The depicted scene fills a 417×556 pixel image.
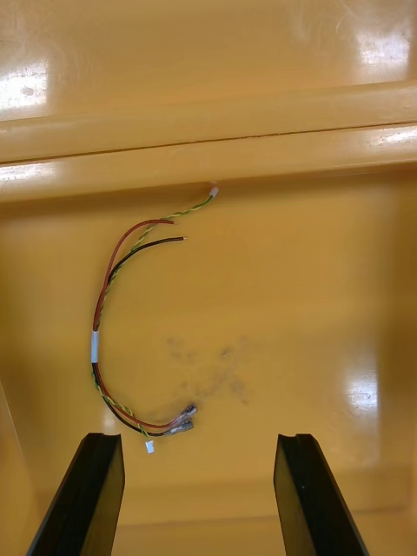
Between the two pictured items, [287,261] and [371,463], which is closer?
[287,261]

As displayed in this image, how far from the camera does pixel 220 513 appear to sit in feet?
0.910

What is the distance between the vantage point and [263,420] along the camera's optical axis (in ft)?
0.825

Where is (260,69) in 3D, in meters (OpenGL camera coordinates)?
(0.032, 0.114, -0.185)

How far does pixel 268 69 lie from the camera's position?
0.608 feet

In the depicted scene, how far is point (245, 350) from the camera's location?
235 millimetres

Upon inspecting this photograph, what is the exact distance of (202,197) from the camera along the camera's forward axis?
0.673ft

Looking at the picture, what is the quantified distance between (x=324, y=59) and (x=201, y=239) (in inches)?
4.70

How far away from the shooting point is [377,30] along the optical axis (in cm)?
18.1

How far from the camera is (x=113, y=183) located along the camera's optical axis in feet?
0.462

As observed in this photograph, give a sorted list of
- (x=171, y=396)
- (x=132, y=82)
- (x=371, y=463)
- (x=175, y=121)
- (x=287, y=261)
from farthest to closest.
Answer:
(x=371, y=463) → (x=171, y=396) → (x=287, y=261) → (x=132, y=82) → (x=175, y=121)

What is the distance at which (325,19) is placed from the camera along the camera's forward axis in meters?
0.179

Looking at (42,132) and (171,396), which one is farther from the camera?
(171,396)

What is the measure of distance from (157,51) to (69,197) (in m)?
0.100

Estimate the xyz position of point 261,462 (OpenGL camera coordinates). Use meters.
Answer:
(0.047, -0.143, -0.263)

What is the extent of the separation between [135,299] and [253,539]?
8.55 inches

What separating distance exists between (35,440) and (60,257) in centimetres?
14.5

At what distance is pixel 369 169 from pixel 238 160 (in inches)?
2.25

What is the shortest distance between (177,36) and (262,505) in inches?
13.10

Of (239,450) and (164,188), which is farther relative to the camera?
(239,450)

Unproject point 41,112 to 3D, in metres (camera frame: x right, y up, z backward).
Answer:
(-0.090, 0.093, -0.190)

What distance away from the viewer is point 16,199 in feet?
0.465

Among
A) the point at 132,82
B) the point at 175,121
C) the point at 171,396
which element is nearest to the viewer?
the point at 175,121
